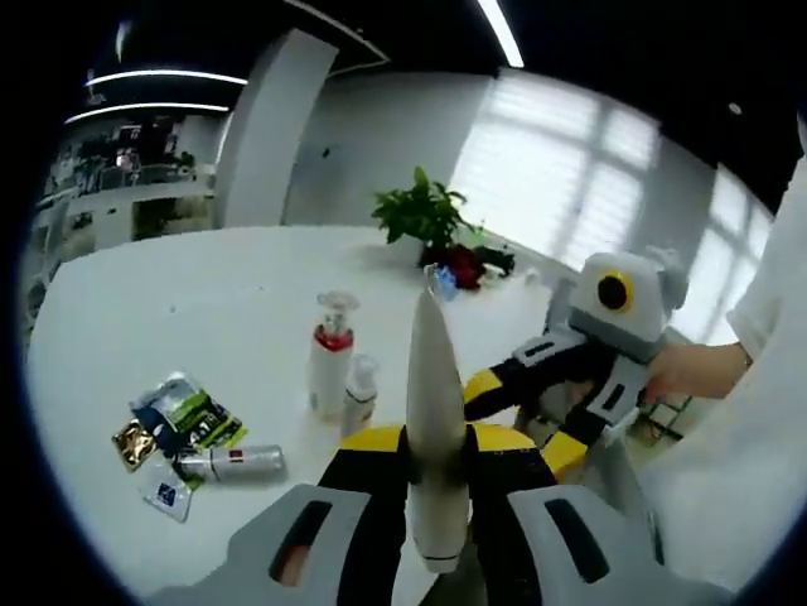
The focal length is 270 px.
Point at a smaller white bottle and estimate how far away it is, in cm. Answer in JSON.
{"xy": [359, 390], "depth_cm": 25.8}
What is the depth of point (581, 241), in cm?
189.6
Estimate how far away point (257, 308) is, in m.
0.465
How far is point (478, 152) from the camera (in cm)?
204.5
